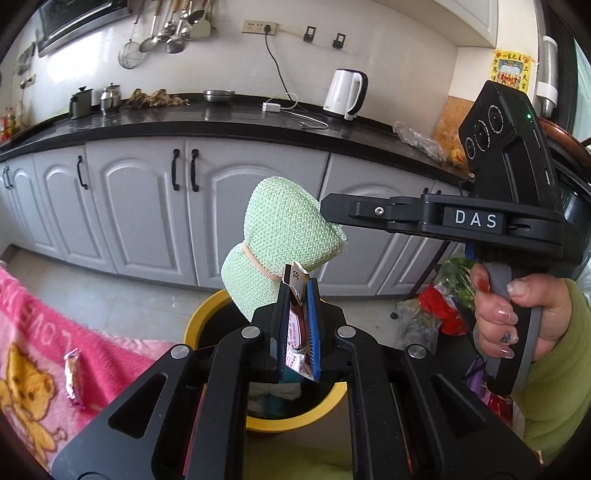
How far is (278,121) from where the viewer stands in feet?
1.89

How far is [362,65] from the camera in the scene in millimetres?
864

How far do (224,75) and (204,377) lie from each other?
116.4cm

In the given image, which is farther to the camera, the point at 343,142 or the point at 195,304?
the point at 195,304

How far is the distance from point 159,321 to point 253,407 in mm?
625

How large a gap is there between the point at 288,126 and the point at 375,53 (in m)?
0.82

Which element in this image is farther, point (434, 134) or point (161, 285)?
point (434, 134)

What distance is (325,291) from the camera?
3.099 ft

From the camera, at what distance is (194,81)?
839mm

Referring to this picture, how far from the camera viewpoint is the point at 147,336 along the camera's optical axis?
28.32 inches

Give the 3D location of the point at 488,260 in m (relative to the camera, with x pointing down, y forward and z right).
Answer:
(0.016, 0.102, 0.120)

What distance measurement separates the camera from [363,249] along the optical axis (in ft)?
2.67

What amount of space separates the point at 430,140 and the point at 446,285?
556 millimetres

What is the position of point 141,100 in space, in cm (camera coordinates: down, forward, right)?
(-60.1, 71.2, -68.9)

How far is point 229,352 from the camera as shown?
0.217 feet

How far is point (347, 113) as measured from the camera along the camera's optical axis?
0.83 metres

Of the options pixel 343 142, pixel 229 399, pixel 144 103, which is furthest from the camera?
pixel 144 103
